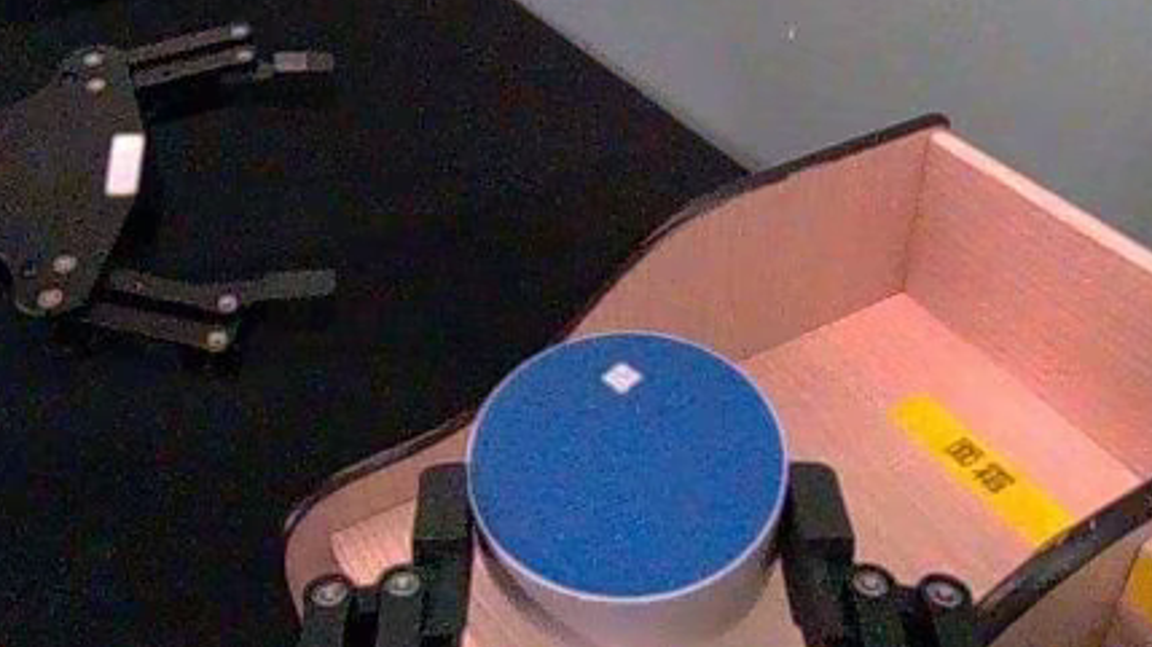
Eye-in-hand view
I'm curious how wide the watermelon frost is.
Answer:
Approx. 0.045m
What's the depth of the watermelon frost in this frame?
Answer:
Approx. 0.150m
